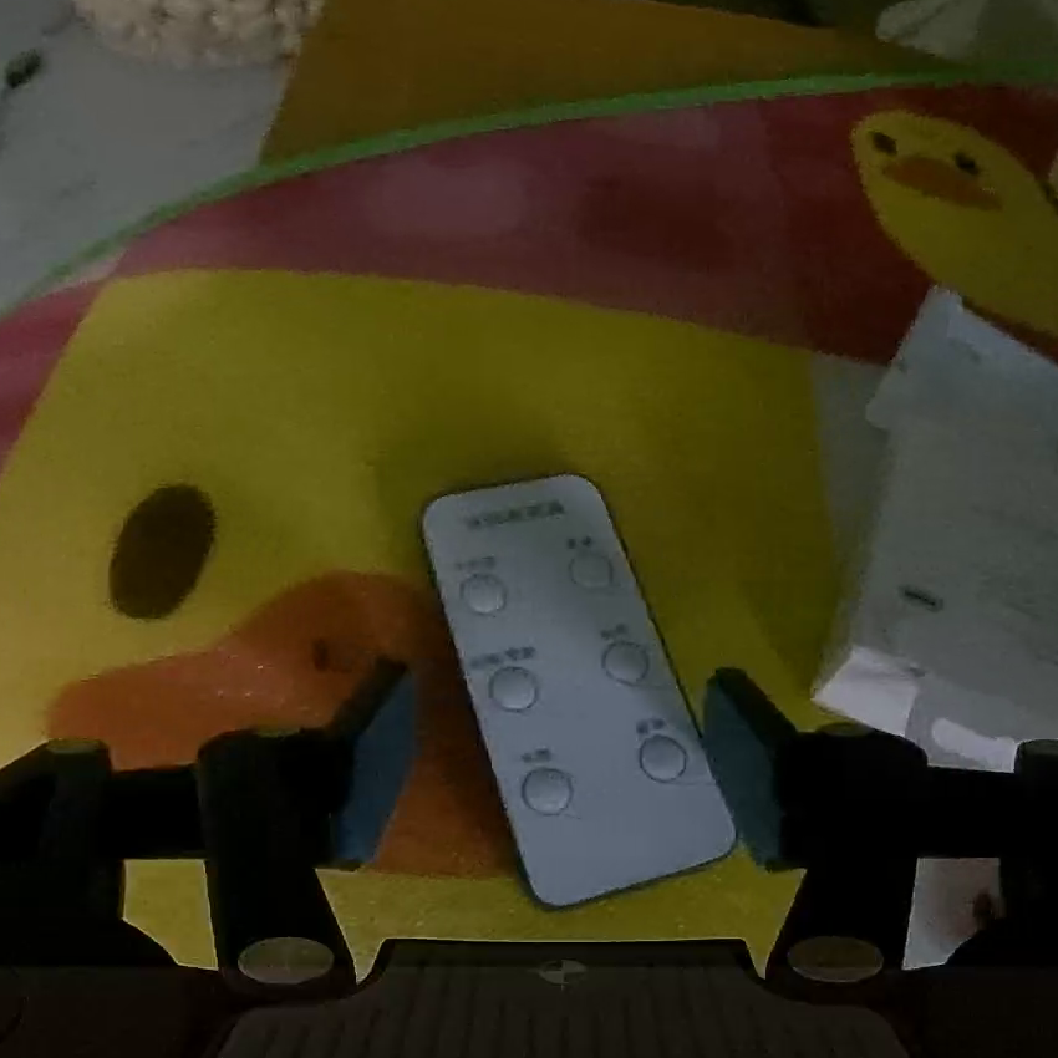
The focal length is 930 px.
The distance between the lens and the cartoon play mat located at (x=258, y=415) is 20.0 centimeters.
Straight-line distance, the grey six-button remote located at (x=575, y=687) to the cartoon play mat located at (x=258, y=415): 9.4 centimeters.
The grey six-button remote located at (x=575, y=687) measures 3.6 centimeters across.
